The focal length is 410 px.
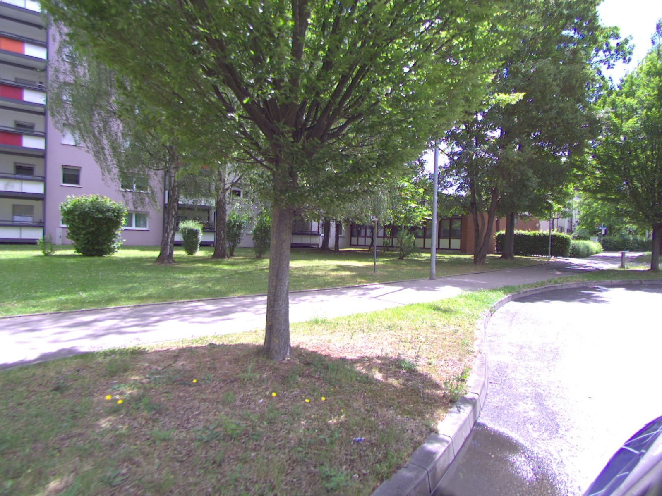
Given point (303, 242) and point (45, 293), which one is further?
point (303, 242)

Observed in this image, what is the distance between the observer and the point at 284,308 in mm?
7946

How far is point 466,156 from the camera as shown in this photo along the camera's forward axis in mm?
16553

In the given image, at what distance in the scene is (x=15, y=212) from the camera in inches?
1049

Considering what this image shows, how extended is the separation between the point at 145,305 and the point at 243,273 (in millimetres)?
5244

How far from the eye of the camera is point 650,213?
61.5 ft

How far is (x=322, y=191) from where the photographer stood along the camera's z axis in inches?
144

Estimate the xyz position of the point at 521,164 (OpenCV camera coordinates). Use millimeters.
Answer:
(7394, -3145, 16480)

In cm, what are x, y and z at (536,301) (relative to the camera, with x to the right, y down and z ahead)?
(519, 129, 1079)

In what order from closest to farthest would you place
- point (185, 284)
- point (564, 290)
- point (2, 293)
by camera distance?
point (2, 293) < point (185, 284) < point (564, 290)

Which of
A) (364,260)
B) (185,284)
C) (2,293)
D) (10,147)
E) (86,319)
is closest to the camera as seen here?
(86,319)

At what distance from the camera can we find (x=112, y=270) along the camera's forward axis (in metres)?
12.8

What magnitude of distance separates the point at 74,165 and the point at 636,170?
33231 millimetres

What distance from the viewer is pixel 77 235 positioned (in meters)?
18.8

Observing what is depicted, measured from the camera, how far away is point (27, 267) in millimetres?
13109

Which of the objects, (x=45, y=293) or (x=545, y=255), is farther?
(x=545, y=255)

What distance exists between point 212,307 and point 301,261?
37.8 ft

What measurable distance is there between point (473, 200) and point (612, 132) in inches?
265

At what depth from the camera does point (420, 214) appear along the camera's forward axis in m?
28.9

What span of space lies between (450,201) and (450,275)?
7350mm

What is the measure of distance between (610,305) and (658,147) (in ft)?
34.0

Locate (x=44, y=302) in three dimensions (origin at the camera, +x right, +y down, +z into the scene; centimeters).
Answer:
(-544, 101, 749)
